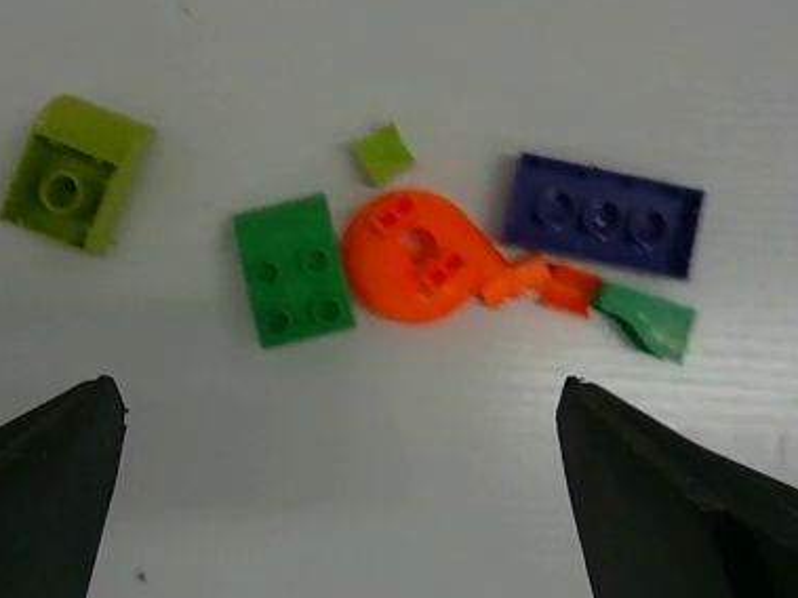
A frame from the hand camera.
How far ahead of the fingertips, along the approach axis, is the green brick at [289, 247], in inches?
~4.0 in
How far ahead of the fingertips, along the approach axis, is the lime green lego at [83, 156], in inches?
~4.9 in
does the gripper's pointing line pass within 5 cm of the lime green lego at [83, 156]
no
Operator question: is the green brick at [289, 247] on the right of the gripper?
no
